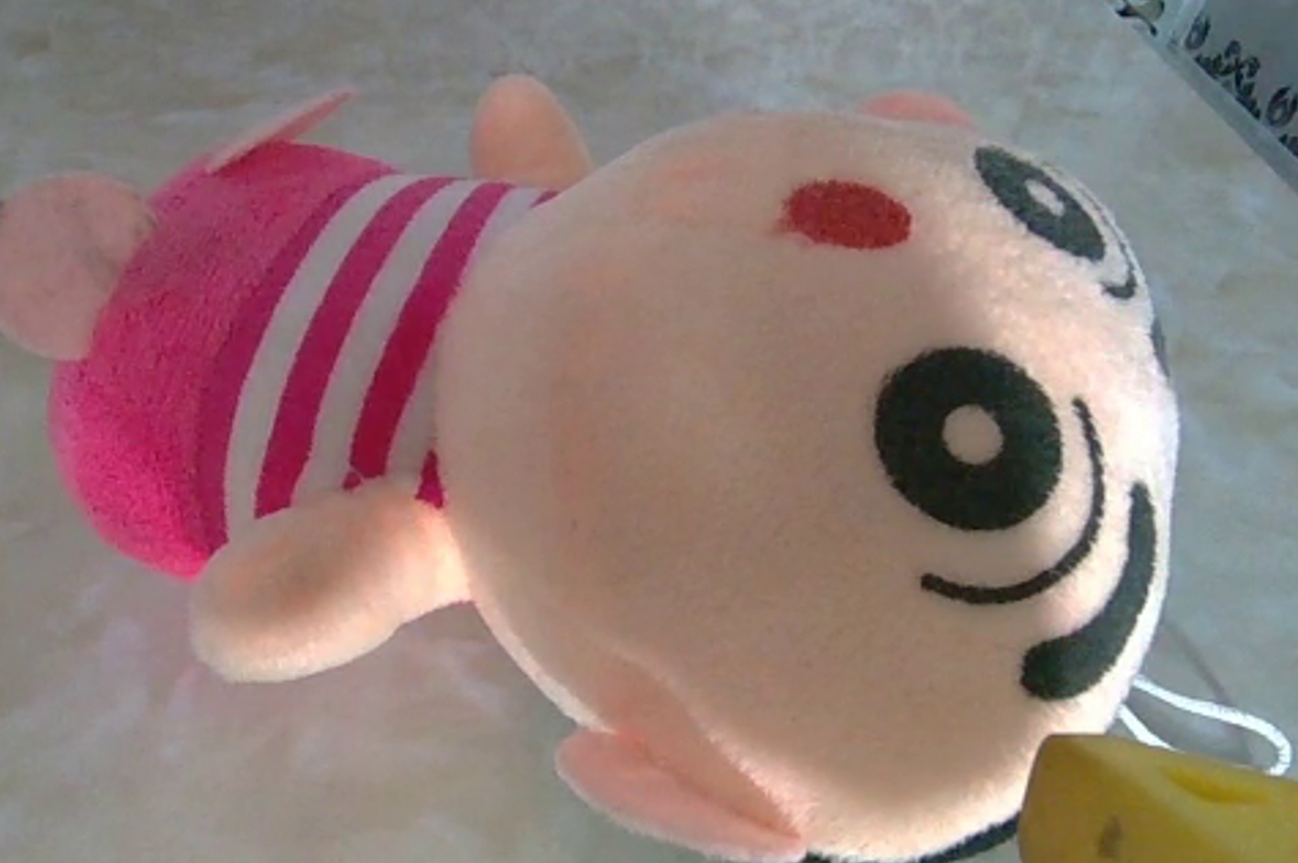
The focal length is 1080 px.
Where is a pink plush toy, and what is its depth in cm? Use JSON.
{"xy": [774, 416], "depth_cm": 12.4}
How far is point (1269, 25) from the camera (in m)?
0.400
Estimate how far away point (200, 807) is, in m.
0.175
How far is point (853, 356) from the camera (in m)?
0.125
